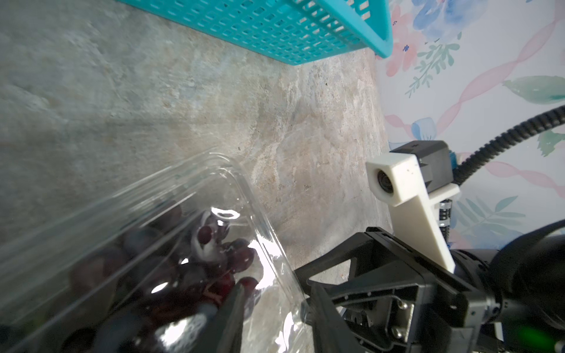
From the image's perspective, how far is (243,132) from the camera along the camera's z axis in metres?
0.194

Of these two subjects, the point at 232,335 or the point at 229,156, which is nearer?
the point at 232,335

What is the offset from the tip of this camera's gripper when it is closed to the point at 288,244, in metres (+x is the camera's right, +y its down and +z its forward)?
(0.011, 0.018, 0.130)

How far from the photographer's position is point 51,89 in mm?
108

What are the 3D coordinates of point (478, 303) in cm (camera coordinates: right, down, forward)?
(10.6, 6.1, 10.4)

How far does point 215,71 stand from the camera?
177 mm

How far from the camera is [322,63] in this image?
306 mm

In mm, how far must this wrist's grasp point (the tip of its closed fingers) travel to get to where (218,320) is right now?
34

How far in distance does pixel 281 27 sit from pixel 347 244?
170 mm

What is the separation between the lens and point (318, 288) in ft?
0.289

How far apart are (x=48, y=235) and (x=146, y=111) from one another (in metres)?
0.085

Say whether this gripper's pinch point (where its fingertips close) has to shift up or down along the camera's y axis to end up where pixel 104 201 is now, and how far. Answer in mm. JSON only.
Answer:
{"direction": "up", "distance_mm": 38}

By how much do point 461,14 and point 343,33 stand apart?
18.14 inches

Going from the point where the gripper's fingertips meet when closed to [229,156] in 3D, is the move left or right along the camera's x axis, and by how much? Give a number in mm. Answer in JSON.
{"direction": "left", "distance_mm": 45}

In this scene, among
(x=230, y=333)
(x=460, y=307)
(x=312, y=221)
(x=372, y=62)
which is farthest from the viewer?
(x=372, y=62)

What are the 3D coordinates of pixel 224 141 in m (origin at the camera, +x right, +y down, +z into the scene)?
(-0.049, -0.033, 0.178)

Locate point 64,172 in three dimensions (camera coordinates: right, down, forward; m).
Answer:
(-0.118, -0.004, 0.108)

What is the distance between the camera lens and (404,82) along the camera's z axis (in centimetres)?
50.7

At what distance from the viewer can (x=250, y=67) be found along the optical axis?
0.677 ft

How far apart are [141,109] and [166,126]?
1.8 centimetres

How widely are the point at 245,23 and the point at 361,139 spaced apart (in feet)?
1.002

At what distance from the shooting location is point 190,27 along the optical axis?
15.9 cm

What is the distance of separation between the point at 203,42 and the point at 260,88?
0.066 m

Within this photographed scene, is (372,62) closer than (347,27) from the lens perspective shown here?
No

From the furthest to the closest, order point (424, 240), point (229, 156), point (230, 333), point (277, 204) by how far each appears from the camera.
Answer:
1. point (277, 204)
2. point (229, 156)
3. point (424, 240)
4. point (230, 333)

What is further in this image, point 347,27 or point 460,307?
point 347,27

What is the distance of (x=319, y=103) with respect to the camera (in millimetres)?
293
